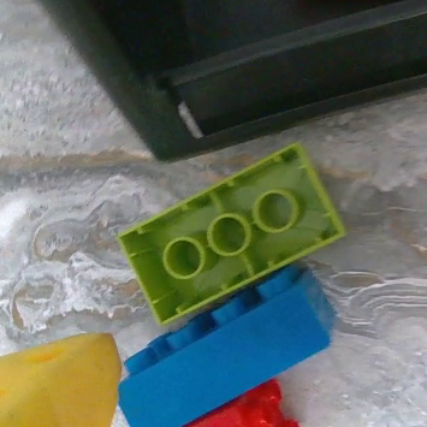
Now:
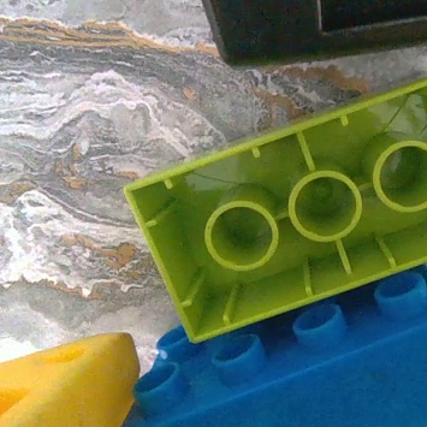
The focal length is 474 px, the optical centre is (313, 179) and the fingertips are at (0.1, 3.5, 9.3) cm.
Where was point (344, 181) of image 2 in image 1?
[238, 218]
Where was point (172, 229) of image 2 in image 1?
[150, 261]
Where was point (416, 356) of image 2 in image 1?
[276, 316]
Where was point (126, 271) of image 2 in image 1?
[134, 298]
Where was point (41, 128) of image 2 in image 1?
[81, 213]
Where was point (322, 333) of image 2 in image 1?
[225, 310]
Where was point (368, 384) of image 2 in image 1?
[251, 336]
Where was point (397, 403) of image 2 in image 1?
[269, 347]
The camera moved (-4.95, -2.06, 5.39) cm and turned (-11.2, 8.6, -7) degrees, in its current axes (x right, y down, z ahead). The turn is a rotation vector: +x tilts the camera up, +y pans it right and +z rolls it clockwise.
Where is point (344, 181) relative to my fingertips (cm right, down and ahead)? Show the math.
In image 1: (238, 218)
Lens distortion: small
Corrected for the turn = (238, 218) rotated by (11.2, -8.6, 7) degrees = (163, 110)
Shift in x = 163 − 344 = -181 px
Pixels from centre = 163 − 313 = -150 px
Depth = (focal length × move right − pixels from centre × move ahead) / shift = (474 × (-4.95) − (-150) × 5.39) / (-181) = (-2346.3 − (-808.5)) / (-181) = -1537.8 / (-181) = 8.5 cm
Right of the camera = (x − centre x) × depth / focal length = (344 − 313) × 8.5 / 474 = 0.6 cm
Down from the camera = (y − centre y) × depth / focal length = (181 − 179) × 8.5 / 474 = 0.0 cm
From the fingertips = (right, down, depth) − fingertips = (0.6, 0.0, 8.5) − (0.1, 3.5, 9.3) = (0.5, -3.5, -0.8) cm
Between the fingers? no
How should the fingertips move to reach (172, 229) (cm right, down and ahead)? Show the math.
In image 1: (150, 261)
Lens distortion: small
Corrected for the turn = (150, 261) rotated by (11.2, -8.6, 7) degrees = (64, 144)
Shift in x = 64 − 172 = -108 px
Pixels from centre = 64 − 313 = -249 px
Depth = (focal length × move right − pixels from centre × move ahead) / shift = (474 × (-4.95) − (-249) × 5.39) / (-108) = (-2346.3 − (-1342.11)) / (-108) = -1004.19 / (-108) = 9.3 cm
Right of the camera = (x − centre x) × depth / focal length = (172 − 313) × 9.3 / 474 = -2.8 cm
Down from the camera = (y − centre y) × depth / focal length = (229 − 179) × 9.3 / 474 = 1.0 cm
From the fingertips = (right, down, depth) − fingertips = (-2.8, 1.0, 9.3) − (0.1, 3.5, 9.3) = (-2.9, -2.5, 0.0) cm
Between the fingers? no
